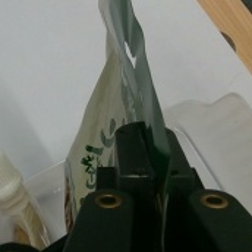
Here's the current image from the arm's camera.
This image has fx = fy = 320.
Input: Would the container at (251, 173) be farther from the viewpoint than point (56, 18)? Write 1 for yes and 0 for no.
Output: 0
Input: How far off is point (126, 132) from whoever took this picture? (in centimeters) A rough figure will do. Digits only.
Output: 11
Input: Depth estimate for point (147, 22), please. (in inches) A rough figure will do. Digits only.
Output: 16
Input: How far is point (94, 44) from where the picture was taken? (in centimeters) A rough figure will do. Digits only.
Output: 37
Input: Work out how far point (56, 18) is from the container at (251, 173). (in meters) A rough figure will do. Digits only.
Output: 0.27
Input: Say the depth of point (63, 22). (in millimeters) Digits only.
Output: 371
